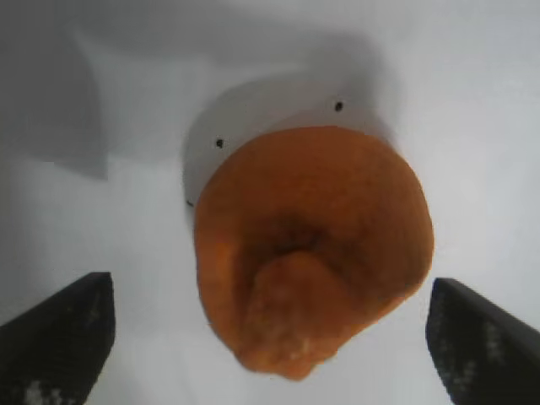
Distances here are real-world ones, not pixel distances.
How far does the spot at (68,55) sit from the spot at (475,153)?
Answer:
159 mm
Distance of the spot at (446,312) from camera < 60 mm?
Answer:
Nope
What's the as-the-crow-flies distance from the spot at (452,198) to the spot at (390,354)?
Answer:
80 mm
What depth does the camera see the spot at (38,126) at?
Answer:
180 mm
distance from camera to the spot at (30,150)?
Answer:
184 mm
